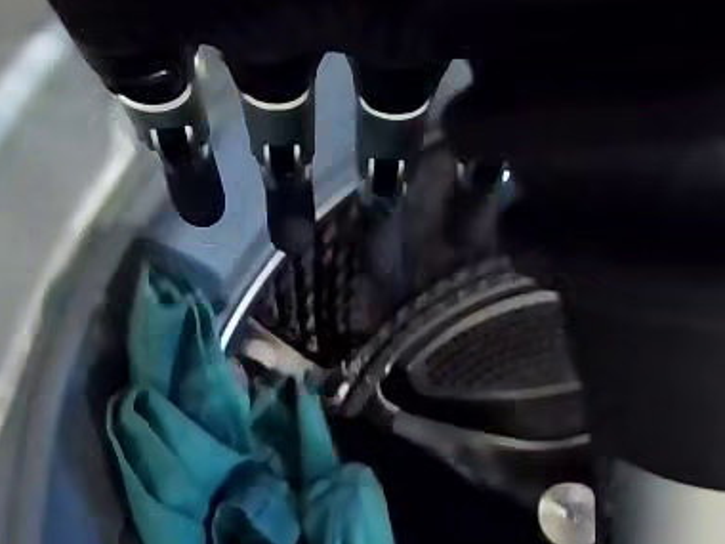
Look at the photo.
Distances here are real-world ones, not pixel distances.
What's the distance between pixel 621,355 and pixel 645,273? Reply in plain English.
It comes to 1.1 cm.

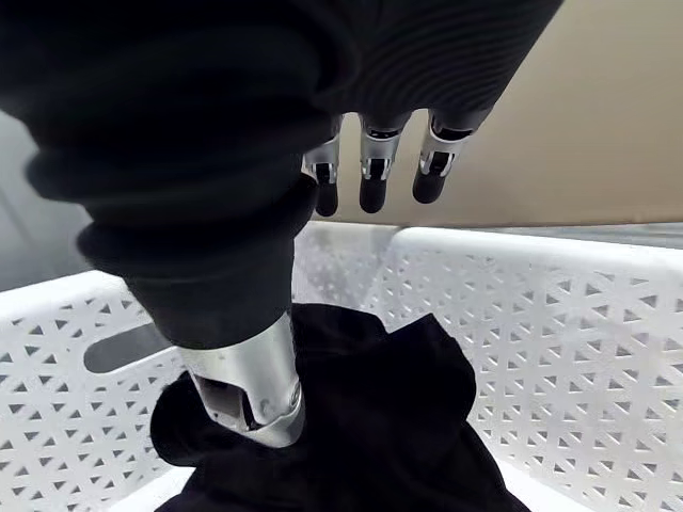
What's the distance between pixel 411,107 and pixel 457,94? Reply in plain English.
It comes to 0.8 cm.

